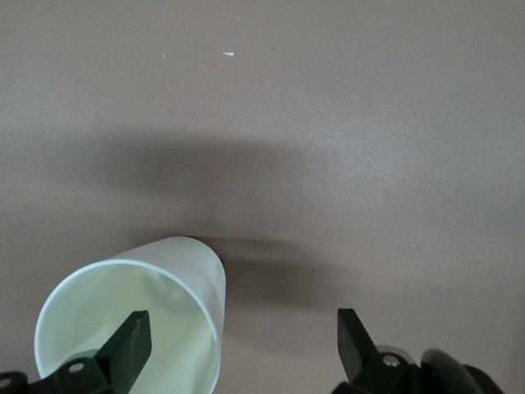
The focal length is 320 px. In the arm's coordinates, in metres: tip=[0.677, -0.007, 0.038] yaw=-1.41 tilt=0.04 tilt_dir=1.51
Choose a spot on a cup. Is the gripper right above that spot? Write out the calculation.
Cup: pixel (170, 293)
Spot straight below the gripper: (249, 286)
Error right in the image ≈ -0.050 m
Error up in the image ≈ -0.004 m
Image right, in the arm's axes = (cos(yaw), sin(yaw)) = (cos(-1.41), sin(-1.41)) = (0.160, -0.987)
Image up, in the arm's axes = (-sin(yaw), cos(yaw)) = (0.987, 0.160)
Move = error right × image right + error up × image up = -0.050 × (0.160, -0.987) + (-0.004) × (0.987, 0.160) = (-0.012, 0.049) m
New position = tip + move = (0.677, -0.007) + (-0.012, 0.049) = (0.665, 0.042) m
Length of the move = √((-0.012)² + 0.049²) = 0.050 m
Lined up (within 0.02 m)? 0.050 ≥ 0.02, so no
